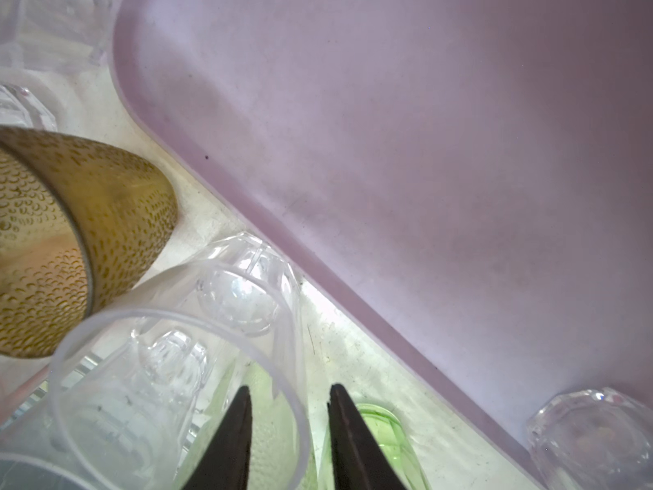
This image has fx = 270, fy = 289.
Query: Between the point at 25,160 and the point at 540,219, how much farther out is the latter? Use cm. Answer in a sentence.
Result: Taking the point at 25,160 as the reference, the point at 540,219 is farther away by 8.7 centimetres.
Query: Between the point at 192,159 and the point at 356,267, how much farther out is the latter? Use cm. Answer in a sentence.
Result: Taking the point at 192,159 as the reference, the point at 356,267 is farther away by 2.6 centimetres.
Query: Between the point at 169,105 and the point at 503,211, how much farther out is the latter? Use cm. Answer in a sentence.
Result: Taking the point at 169,105 as the reference, the point at 503,211 is farther away by 2.3 centimetres.
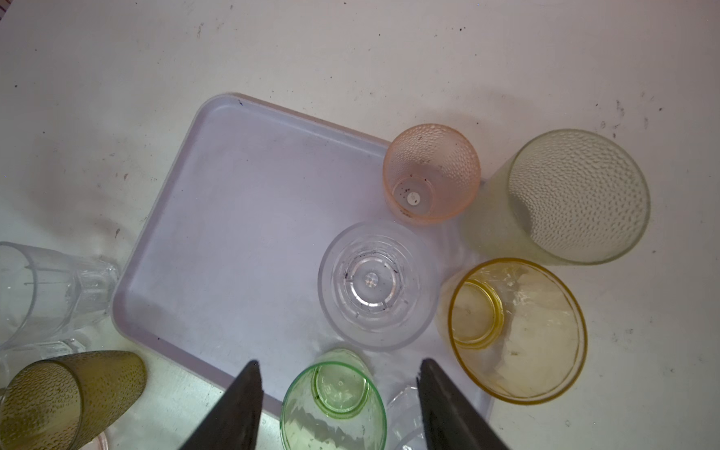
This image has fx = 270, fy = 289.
Query: Between the point at 86,431 and the point at 150,60, how much farther out is the latter? Use cm. Answer in a sentence.
Result: Taking the point at 86,431 as the reference, the point at 150,60 is farther away by 13.3 centimetres.
